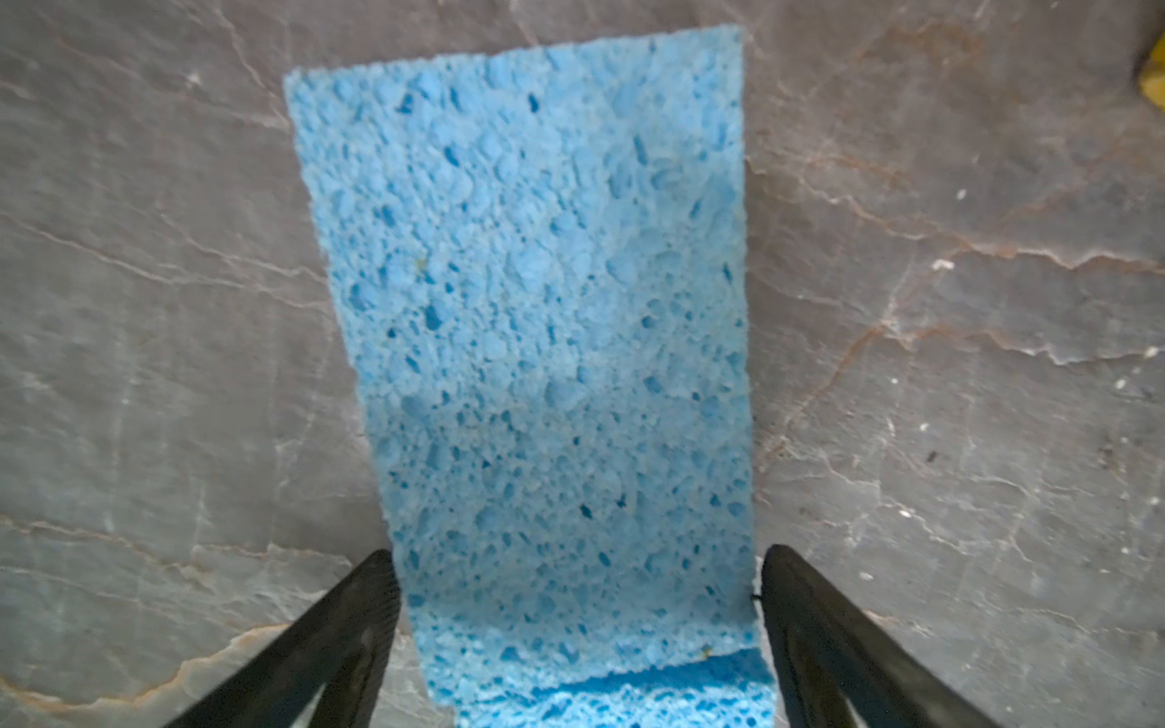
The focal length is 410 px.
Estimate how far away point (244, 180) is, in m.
0.081
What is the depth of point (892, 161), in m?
0.088
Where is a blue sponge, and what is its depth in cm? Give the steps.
Location: (528, 185)
Opposite edges: (511, 52), (577, 683)
Apparent size = sqrt((577 - 511)^2 + (683 - 52)^2) = 634 px
Physical size: about 12.0 cm
Distance = focal length * physical size / apparent size = 410 * 12.0 / 634 = 7.8 cm
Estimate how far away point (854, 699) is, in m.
0.066
